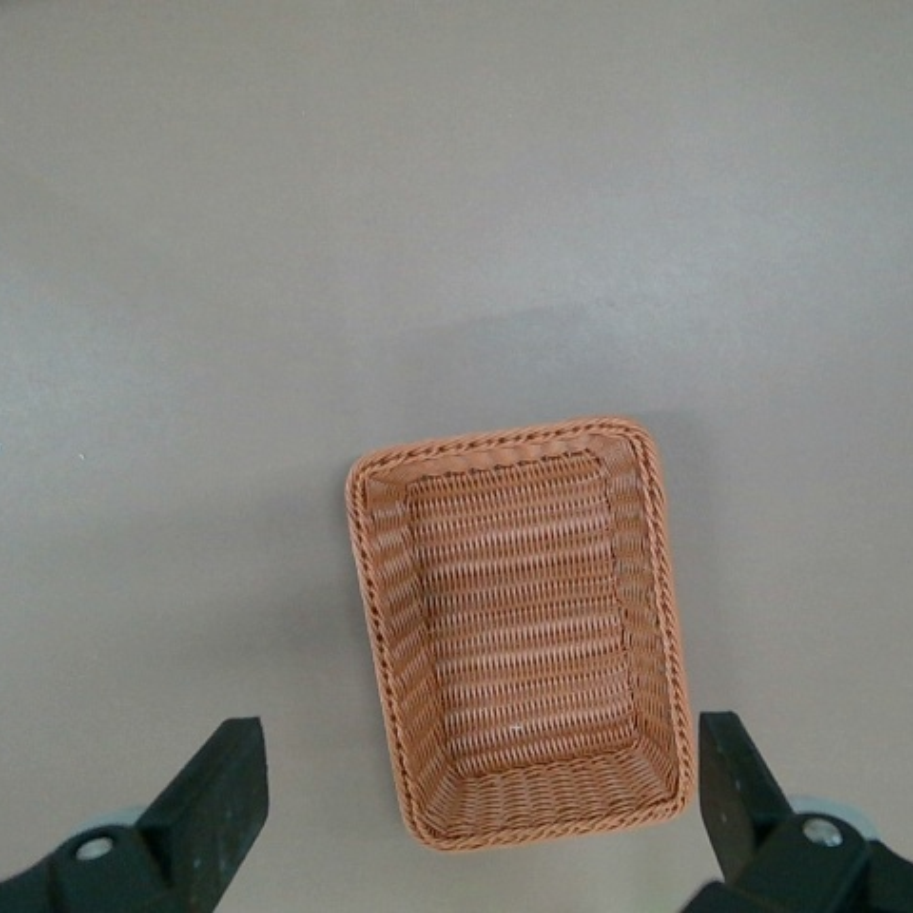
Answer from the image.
the basket @ [512, 556] width estimate: 23.5 cm
sensor-to-basket @ [512, 556] distance: 62.3 cm
